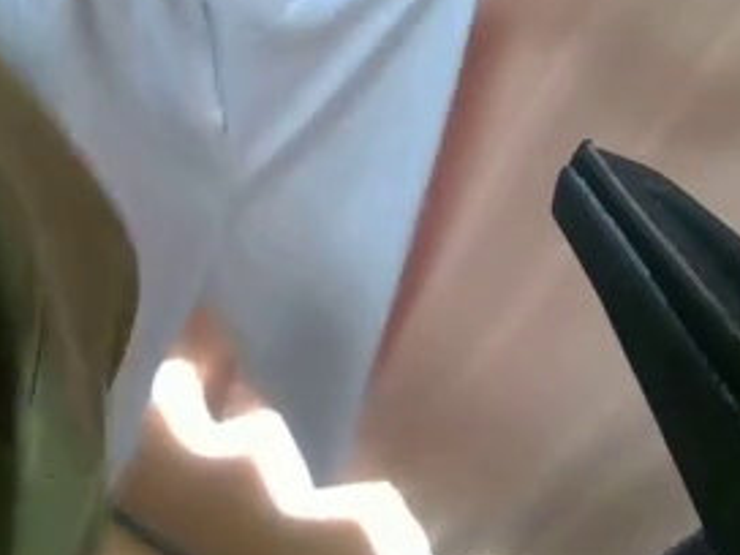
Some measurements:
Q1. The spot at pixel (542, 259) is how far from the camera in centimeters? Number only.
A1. 93.0

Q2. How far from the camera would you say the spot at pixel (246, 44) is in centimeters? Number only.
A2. 54.3

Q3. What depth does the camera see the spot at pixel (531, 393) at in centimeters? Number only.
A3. 106.0

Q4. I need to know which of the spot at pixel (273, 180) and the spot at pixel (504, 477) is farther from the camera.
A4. spot at pixel (504, 477)

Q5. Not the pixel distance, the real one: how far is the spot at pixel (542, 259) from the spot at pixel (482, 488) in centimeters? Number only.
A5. 39.9

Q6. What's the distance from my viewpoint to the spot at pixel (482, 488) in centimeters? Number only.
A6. 120.4

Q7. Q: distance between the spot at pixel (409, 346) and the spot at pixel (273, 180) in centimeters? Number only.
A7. 45.2

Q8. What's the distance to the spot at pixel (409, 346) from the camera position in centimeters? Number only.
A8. 107.5

